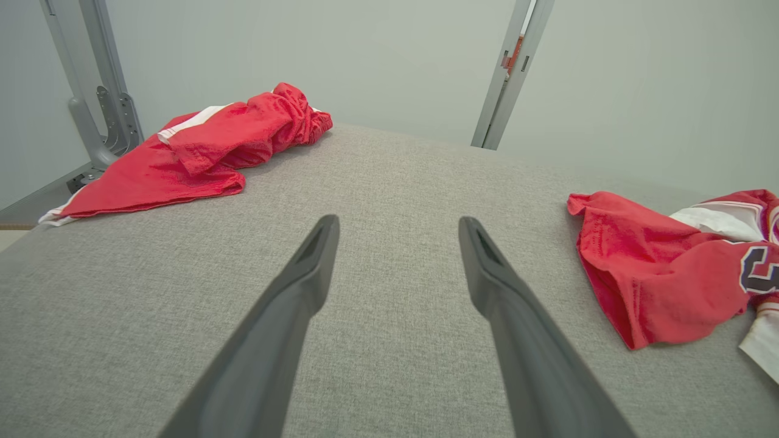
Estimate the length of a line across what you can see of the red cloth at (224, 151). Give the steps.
True span ≈ 27.9 cm
Edge pixels: (67, 215), (322, 112)
Span in pixels = √((322 − 67)² + (215 − 112)²) = 275 px
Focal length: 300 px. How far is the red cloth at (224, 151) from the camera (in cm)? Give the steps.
Distance = focal length × true span / span in pixels = 300 × 27.9 / 275 = 30.4 cm
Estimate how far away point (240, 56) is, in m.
0.744
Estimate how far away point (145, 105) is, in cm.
83.5
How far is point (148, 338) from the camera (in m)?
0.177
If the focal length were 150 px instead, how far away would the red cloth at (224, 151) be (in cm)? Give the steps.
Distance = focal length × true span / span in pixels = 150 × 27.9 / 275 = 15.2 cm
